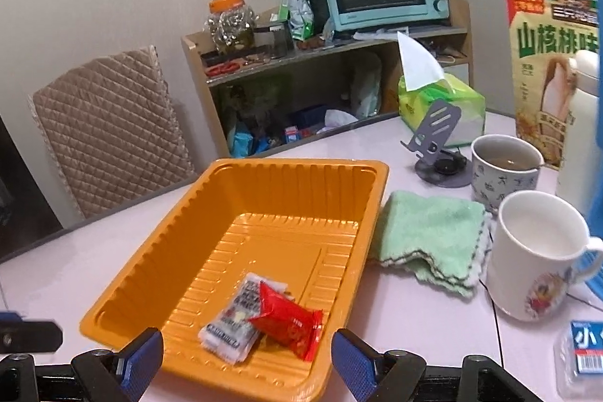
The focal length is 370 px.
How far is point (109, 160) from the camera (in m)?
1.081
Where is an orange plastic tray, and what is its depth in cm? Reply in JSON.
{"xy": [298, 223], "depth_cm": 42.5}
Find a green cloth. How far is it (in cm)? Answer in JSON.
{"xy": [437, 238], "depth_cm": 31.2}
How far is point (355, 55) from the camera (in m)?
1.101
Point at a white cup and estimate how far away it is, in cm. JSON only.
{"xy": [494, 181], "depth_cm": 31.1}
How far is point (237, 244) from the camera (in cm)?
42.4
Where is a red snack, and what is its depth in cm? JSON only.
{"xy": [282, 320], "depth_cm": 27.8}
